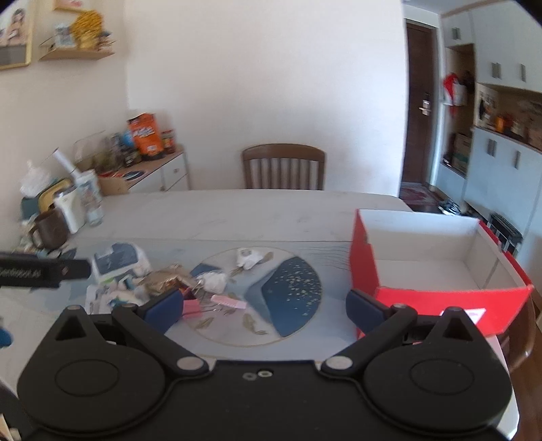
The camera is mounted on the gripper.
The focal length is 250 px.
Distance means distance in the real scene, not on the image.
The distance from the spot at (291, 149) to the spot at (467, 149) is 5.2 ft.
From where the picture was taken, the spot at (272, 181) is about 4.4 ft away.
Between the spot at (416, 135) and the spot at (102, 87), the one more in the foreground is the spot at (102, 87).
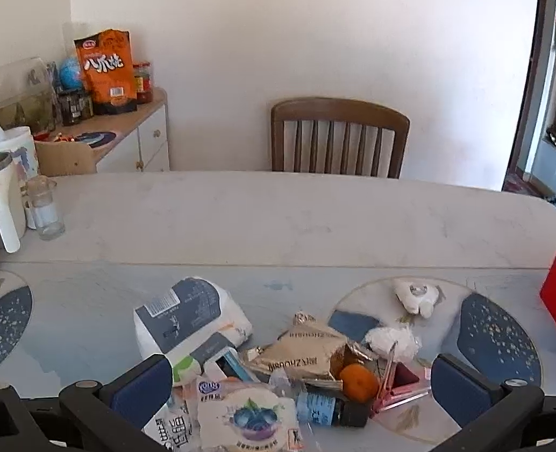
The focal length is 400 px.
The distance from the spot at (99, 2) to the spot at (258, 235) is 3.7 ft.
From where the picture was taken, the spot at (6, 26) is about 2.7 ft away.
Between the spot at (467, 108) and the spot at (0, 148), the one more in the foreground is the spot at (0, 148).
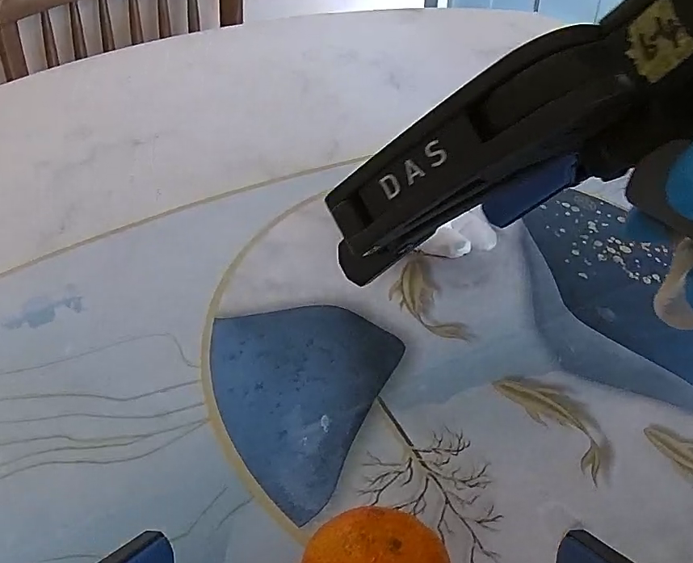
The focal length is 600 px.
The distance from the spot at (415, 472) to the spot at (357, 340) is 0.2 ft.
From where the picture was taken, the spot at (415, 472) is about 0.6 ft away.
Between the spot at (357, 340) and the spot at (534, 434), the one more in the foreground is the spot at (534, 434).
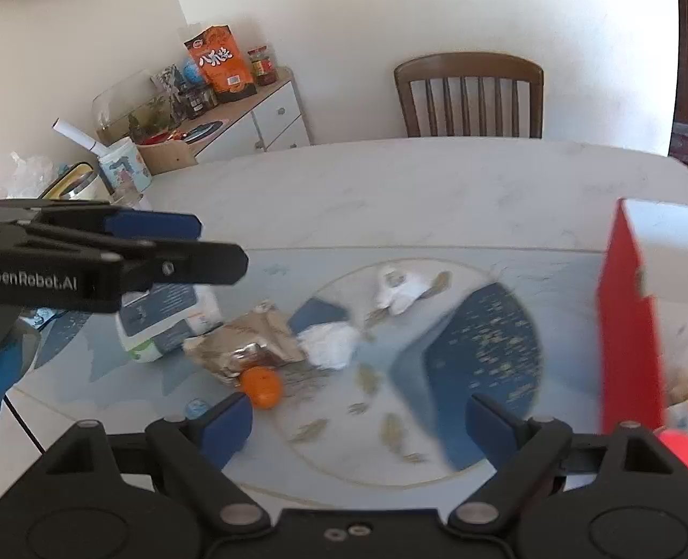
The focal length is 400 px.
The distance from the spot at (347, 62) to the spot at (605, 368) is 3.8 ft.
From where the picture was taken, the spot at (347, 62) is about 3.6 ft away.
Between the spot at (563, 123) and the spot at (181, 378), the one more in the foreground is the spot at (181, 378).
